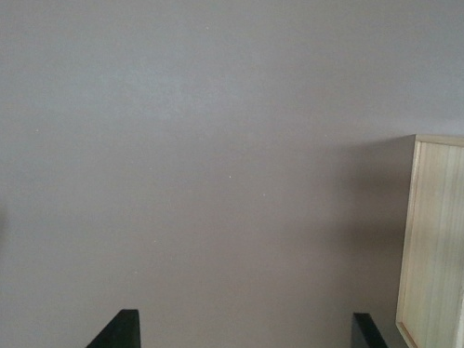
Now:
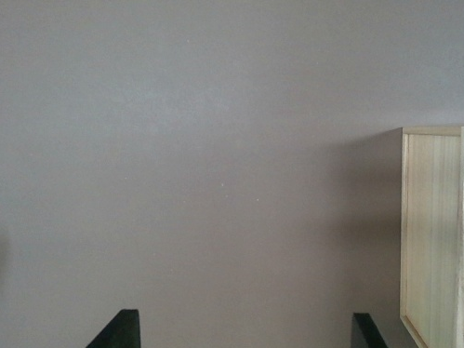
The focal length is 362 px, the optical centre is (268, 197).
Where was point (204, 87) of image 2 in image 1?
[219, 76]
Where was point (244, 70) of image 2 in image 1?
[261, 62]
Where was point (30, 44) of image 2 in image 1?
[45, 16]
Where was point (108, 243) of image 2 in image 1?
[108, 226]
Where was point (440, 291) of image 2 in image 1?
[441, 302]
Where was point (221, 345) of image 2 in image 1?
[214, 337]
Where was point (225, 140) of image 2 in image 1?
[236, 131]
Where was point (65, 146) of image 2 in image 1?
[73, 124]
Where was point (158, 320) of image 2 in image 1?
[153, 307]
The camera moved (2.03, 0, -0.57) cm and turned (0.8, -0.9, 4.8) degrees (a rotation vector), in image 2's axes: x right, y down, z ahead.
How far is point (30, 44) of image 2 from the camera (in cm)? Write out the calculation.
In image 1: (45, 16)
Lens distortion: small
Without the rotation = (45, 16) rotated by (-0.8, 0.9, -4.8) degrees = (40, 43)
Disparity in x = 40 - 30 = 10 px
Pixels from centre = 40 - 268 = -228 px
Depth = (focal length * move right - pixels from centre * move ahead) / disparity = (362 * 2.03 - (-228) * (-0.57)) / 10 = (734.86 - 129.96) / 10 = 604.9 / 10 = 60.5 cm
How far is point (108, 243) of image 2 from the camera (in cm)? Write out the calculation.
In image 1: (108, 226)
Lens distortion: small
Without the rotation = (108, 226) rotated by (-0.8, 0.9, -4.8) degrees = (118, 244)
Disparity in x = 118 - 108 = 10 px
Pixels from centre = 118 - 268 = -150 px
Depth = (focal length * move right - pixels from centre * move ahead) / disparity = (362 * 2.03 - (-150) * (-0.57)) / 10 = (734.86 - 85.5) / 10 = 649.36 / 10 = 64.9 cm
